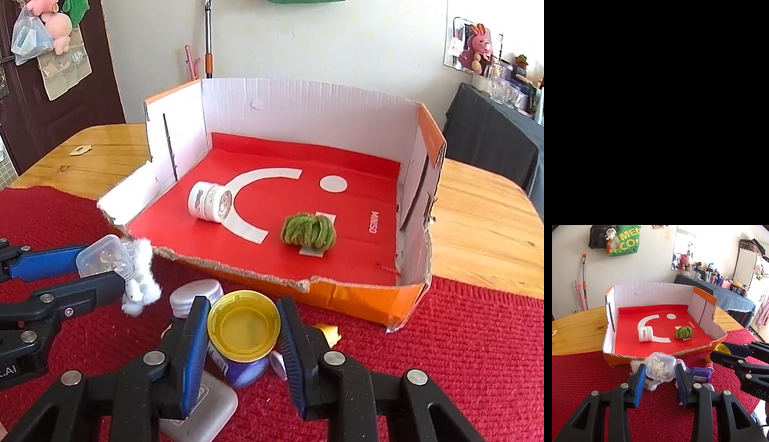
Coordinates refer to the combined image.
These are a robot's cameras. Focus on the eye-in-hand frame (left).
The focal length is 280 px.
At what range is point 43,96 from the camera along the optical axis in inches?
36.02

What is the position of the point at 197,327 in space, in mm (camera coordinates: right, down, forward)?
(-26, 39, 93)

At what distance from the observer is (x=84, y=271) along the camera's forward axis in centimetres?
14.1

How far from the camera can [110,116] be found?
1.43m

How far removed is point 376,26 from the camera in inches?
35.81

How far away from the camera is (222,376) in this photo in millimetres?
159

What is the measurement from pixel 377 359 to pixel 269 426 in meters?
0.09

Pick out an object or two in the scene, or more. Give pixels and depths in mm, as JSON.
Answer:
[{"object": "yellow-lidded jar", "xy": [243, 328], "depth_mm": 115}]

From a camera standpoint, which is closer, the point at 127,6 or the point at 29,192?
the point at 29,192

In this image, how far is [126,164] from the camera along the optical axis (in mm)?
393

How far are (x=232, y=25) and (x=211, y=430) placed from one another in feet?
4.59

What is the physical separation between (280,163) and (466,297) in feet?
0.88

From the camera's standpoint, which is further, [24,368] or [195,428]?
[195,428]

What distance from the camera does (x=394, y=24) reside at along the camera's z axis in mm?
879

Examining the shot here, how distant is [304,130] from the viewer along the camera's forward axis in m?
0.34

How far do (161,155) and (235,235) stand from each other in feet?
0.46

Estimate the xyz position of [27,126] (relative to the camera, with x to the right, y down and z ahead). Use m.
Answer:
(-1.132, -0.475, 0.875)

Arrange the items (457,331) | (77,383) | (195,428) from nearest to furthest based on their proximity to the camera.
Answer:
1. (77,383)
2. (195,428)
3. (457,331)
